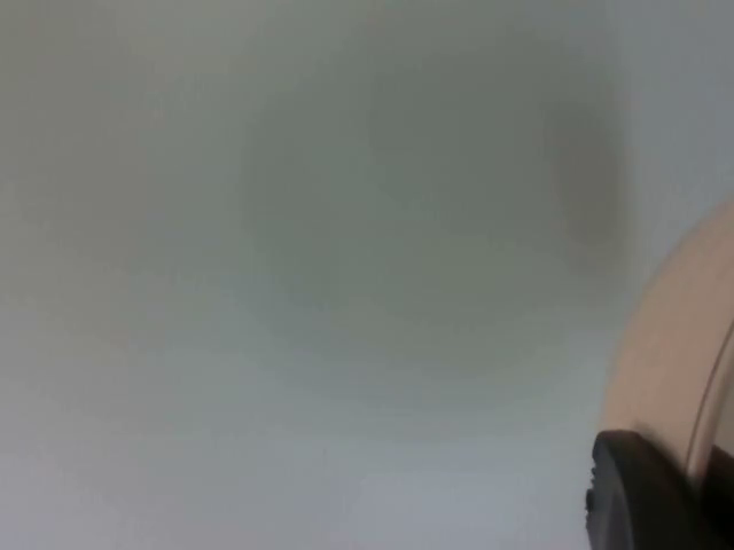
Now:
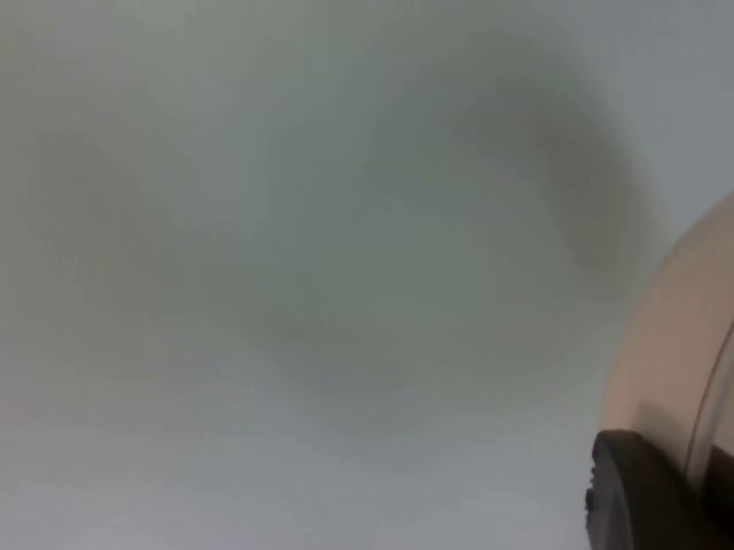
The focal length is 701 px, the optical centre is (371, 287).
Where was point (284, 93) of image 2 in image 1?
[648, 205]
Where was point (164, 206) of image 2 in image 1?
[517, 257]
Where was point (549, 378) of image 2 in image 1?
out of view
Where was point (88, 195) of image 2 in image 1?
[463, 222]
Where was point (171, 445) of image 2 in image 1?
[434, 468]
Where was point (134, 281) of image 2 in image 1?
[467, 310]
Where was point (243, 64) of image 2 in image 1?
[627, 168]
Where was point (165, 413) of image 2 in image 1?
[442, 437]
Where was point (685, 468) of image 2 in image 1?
on the gripper
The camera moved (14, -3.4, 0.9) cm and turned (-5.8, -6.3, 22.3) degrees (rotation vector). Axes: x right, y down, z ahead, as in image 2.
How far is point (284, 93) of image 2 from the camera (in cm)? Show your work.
In image 1: (648, 205)
Lens distortion: small
Without the rotation = (648, 205) rotated by (5.8, 6.3, -22.3) degrees = (677, 5)
Disparity in x = 677 - 284 = 393 px
Pixels from centre = 677 - 371 = 306 px
Depth = (focal length * move right - pixels from centre * move ahead) / disparity = (701 * 14 - 306 * 0.9) / 393 = (9814 - 275.4) / 393 = 9538.6 / 393 = 24.3 cm
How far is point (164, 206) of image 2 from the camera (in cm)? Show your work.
In image 1: (517, 257)
Lens distortion: small
Without the rotation = (517, 257) rotated by (5.8, 6.3, -22.3) degrees = (563, 114)
Disparity in x = 563 - 164 = 399 px
Pixels from centre = 563 - 371 = 192 px
Depth = (focal length * move right - pixels from centre * move ahead) / disparity = (701 * 14 - 192 * 0.9) / 399 = (9814 - 172.8) / 399 = 9641.2 / 399 = 24.2 cm
